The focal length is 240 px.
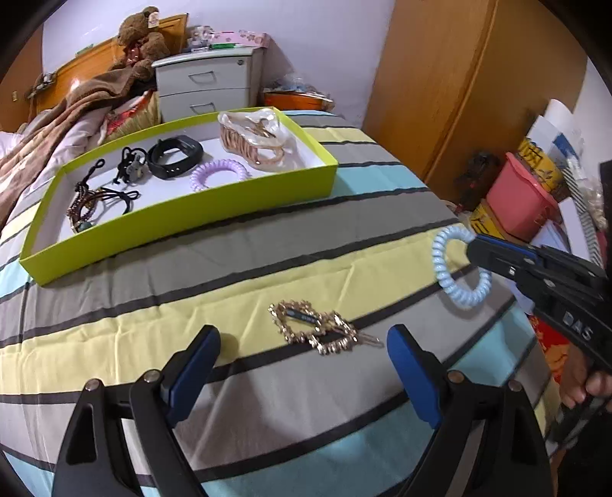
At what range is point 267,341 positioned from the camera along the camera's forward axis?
0.120 m

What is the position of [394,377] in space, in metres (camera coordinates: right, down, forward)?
(0.052, 0.065, 0.116)

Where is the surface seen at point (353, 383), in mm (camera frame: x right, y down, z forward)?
(27, 64, 112)

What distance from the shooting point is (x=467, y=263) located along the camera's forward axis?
6.93 inches

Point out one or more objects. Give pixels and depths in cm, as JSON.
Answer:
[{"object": "green tray", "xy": [184, 226], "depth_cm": 14.8}, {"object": "gold hair clip", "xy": [318, 329], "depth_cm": 12.7}]

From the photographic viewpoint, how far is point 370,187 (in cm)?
21.6

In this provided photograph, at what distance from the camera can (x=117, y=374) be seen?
90 millimetres

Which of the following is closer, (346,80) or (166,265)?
(166,265)

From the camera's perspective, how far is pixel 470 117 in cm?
44.1

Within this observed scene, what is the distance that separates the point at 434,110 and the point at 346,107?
0.791 metres

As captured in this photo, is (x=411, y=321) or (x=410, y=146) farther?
(x=410, y=146)

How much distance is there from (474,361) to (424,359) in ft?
0.305

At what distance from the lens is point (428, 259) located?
6.73 inches

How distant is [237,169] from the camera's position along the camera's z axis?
7.50 inches

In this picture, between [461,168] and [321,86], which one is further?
[321,86]

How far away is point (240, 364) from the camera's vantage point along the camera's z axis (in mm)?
110

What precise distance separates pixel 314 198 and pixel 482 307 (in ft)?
0.560

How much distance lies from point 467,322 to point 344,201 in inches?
5.60
